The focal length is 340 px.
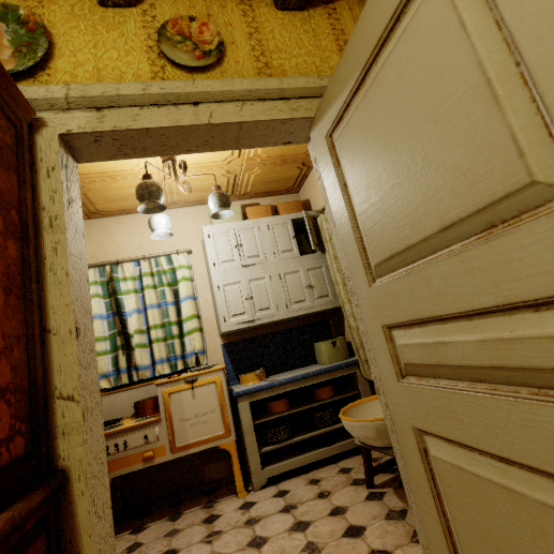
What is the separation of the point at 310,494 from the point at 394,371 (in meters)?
1.94

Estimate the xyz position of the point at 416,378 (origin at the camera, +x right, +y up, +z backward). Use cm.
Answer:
(49, -35, -123)

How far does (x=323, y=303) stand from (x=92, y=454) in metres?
2.74

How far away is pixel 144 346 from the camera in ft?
11.9

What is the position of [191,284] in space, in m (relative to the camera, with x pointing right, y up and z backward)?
(-0.95, -0.07, -3.82)

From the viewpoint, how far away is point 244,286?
138 inches

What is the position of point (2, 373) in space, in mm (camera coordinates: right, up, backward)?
(-691, -239, -888)

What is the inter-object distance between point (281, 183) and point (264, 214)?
0.49 meters

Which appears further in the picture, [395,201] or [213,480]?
[213,480]

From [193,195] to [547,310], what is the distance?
3.61 meters

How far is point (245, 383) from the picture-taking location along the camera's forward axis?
11.4 ft

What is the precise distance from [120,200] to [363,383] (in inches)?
122

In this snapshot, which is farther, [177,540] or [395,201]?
[177,540]

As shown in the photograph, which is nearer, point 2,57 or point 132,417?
point 2,57

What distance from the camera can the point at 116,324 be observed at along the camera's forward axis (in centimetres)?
364

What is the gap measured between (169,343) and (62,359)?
8.46 feet

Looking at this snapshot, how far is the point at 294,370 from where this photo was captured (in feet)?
12.5

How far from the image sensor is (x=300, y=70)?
1636mm

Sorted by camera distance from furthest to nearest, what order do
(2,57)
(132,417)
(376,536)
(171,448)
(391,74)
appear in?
1. (132,417)
2. (171,448)
3. (376,536)
4. (2,57)
5. (391,74)

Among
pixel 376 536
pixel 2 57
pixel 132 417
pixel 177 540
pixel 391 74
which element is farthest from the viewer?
pixel 132 417

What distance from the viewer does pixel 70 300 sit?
1181 millimetres

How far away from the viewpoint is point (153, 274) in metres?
3.78

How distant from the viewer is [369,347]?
155 centimetres
